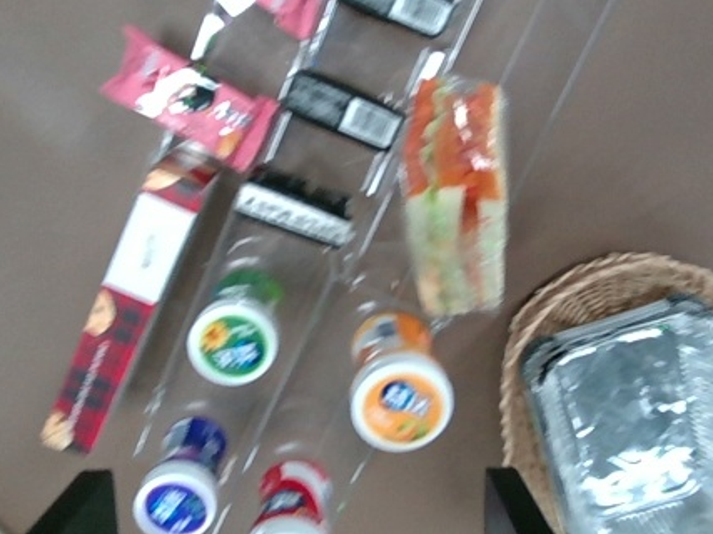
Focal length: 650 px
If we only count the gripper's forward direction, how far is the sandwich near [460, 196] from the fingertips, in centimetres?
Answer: 15.2 cm
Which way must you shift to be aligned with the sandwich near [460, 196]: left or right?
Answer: right
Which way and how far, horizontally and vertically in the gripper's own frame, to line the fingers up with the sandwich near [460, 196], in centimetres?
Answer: 6.1 cm to the right / 6.1 cm up
